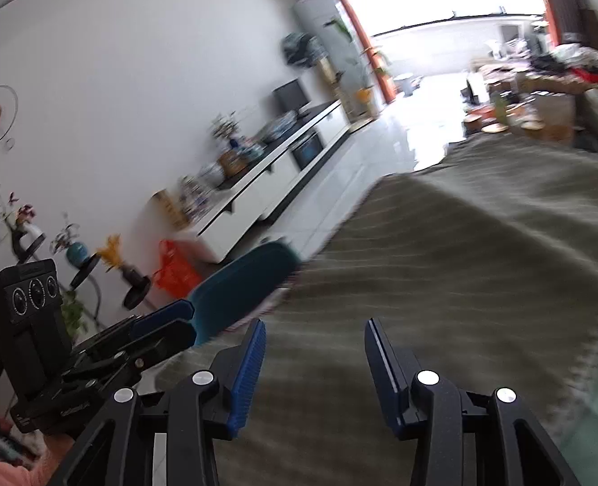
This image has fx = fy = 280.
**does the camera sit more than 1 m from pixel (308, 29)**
Yes.

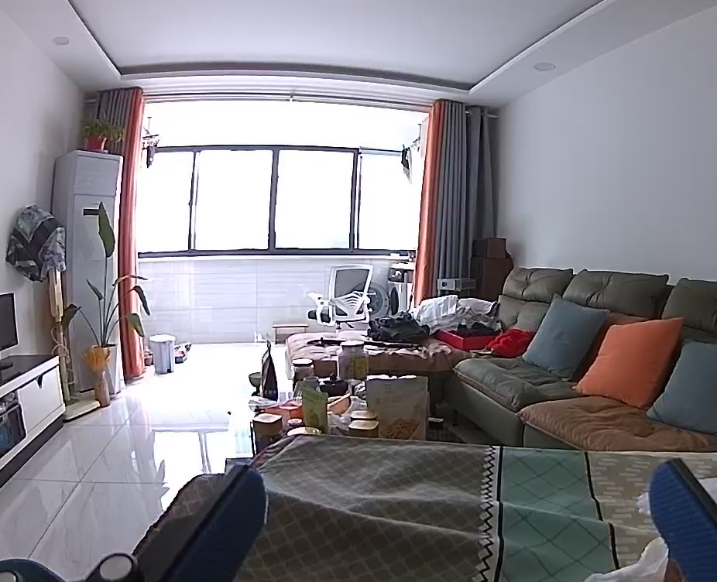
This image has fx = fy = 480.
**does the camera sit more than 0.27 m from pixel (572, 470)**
Yes.

